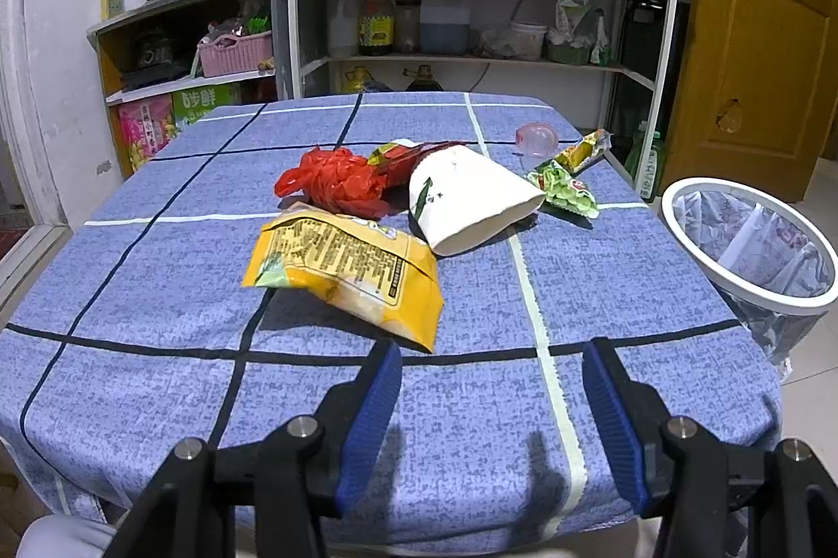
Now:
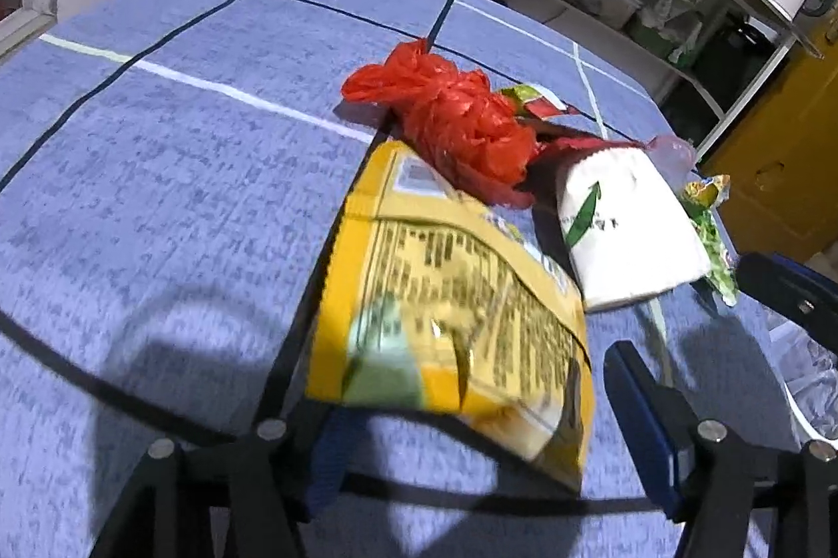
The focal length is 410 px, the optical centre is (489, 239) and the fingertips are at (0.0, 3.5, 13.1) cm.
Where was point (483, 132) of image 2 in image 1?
[341, 179]
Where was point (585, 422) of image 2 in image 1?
[421, 303]
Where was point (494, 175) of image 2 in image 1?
[354, 198]
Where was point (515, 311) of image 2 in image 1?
[342, 245]
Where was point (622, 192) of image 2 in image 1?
[446, 175]
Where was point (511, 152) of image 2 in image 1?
[354, 182]
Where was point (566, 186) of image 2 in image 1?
[410, 189]
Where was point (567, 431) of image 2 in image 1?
[388, 299]
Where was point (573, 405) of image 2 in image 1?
[392, 285]
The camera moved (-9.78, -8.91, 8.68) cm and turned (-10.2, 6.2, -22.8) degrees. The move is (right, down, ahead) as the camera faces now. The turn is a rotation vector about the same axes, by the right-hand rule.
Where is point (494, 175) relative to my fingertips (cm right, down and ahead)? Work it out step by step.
Match in image 1: (354, 198)
Lens distortion: small
With the camera's turn undone = (354, 198) rotated by (10.2, -6.2, 22.8) degrees = (341, 57)
Parallax in x = 341 - 494 = -153 px
Pixels from centre = 341 - 489 = -148 px
Depth = (focal length * move right - pixels from centre * move ahead) / parallax = (410 * (-9.78) - (-148) * 8.68) / (-153) = (-4009.8 - (-1284.64)) / (-153) = -2725.16 / (-153) = 17.8 cm
Right of the camera = (x - centre x) * depth / focal length = (494 - 489) * 17.8 / 410 = 0.2 cm
Down from the camera = (y - centre y) * depth / focal length = (175 - 239) * 17.8 / 410 = -2.8 cm
Offset = (right, down, depth) - fingertips = (0.2, -2.8, 17.8) - (0.0, 3.5, 13.1) = (0.2, -6.3, 4.7) cm
Between the fingers? no
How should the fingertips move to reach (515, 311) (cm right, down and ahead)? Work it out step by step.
Match in image 1: (342, 245)
Lens distortion: small
With the camera's turn undone = (342, 245) rotated by (10.2, -6.2, 22.8) degrees = (311, 100)
Parallax in y = 100 - 311 = -211 px
Pixels from centre = 100 - 239 = -139 px
Depth = (focal length * move down - pixels from centre * move ahead) / parallax = (410 * (-8.91) - (-139) * 8.68) / (-211) = (-3653.1 - (-1206.52)) / (-211) = -2446.58 / (-211) = 11.6 cm
Right of the camera = (x - centre x) * depth / focal length = (515 - 489) * 11.6 / 410 = 0.7 cm
Down from the camera = (y - centre y) * depth / focal length = (311 - 239) * 11.6 / 410 = 2.0 cm
Offset = (right, down, depth) - fingertips = (0.7, 2.0, 11.6) - (0.0, 3.5, 13.1) = (0.7, -1.5, -1.5) cm
Between the fingers? maybe
